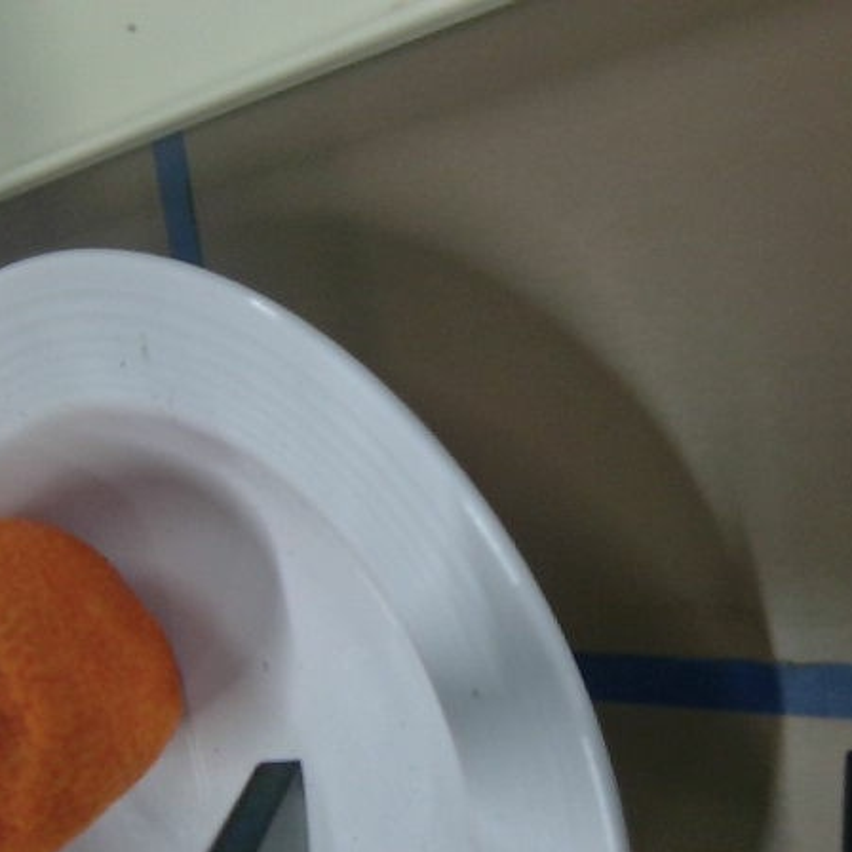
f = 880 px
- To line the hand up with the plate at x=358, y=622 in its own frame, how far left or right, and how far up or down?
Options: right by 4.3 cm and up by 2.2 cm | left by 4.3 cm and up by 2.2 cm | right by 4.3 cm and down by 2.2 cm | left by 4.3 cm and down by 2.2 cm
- left by 4.3 cm and up by 2.2 cm
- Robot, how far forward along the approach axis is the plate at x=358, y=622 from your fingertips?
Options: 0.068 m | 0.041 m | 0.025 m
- 0.025 m
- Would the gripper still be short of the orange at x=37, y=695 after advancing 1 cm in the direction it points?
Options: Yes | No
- Yes
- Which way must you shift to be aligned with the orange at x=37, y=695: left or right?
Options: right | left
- left
